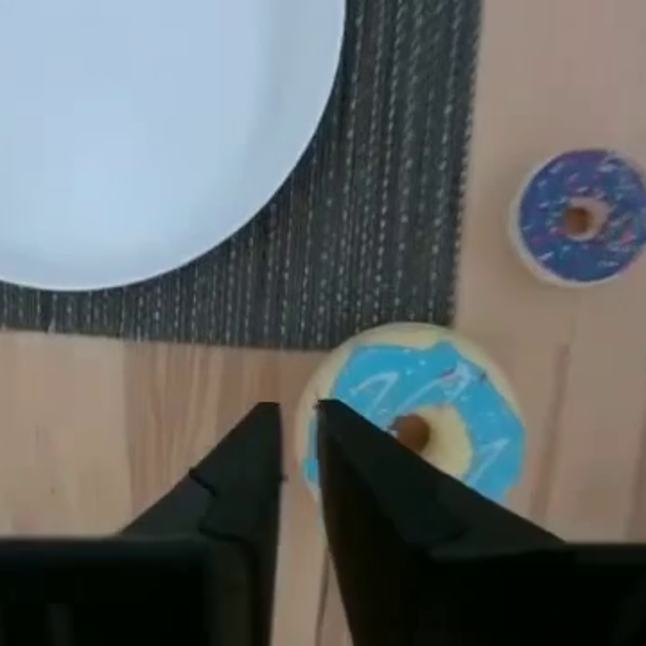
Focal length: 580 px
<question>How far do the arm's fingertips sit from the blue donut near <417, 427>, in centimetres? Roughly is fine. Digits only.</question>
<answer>11</answer>
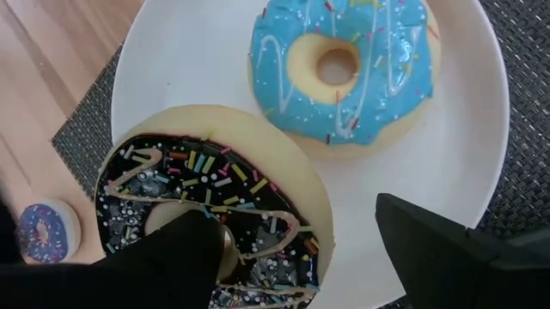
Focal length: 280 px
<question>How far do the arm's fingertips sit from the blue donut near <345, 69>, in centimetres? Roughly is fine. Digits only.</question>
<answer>6</answer>
